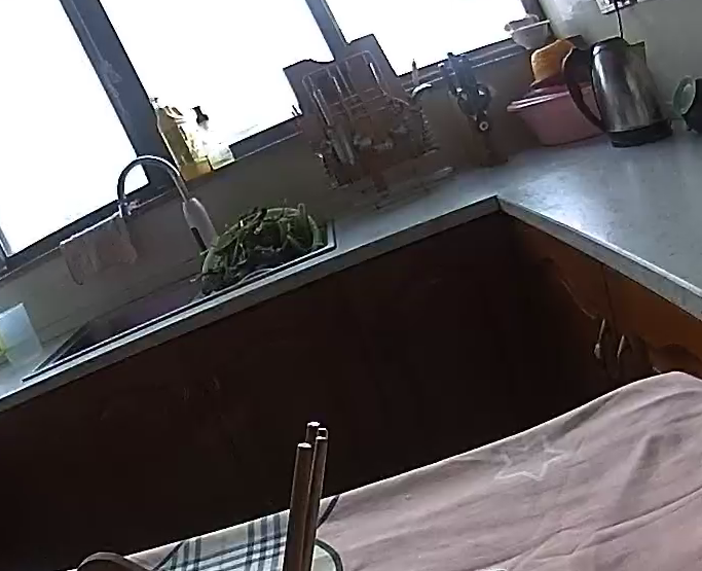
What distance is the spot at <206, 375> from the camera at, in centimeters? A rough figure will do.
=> 129cm
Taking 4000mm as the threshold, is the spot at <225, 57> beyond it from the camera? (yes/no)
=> No
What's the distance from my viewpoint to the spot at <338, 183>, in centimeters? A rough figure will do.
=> 158cm
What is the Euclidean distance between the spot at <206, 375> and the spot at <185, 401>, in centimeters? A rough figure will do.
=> 8cm
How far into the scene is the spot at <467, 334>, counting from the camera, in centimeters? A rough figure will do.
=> 129cm
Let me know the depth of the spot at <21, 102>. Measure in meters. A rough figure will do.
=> 1.86m
